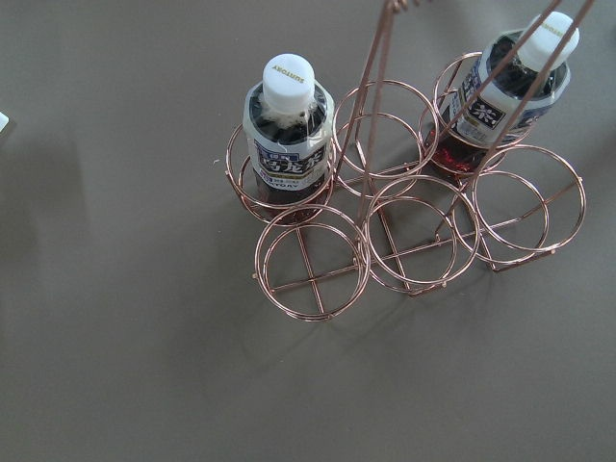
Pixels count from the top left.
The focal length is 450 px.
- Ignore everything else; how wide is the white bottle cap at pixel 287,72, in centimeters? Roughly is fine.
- 3cm
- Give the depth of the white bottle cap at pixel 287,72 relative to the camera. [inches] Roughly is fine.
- 10in
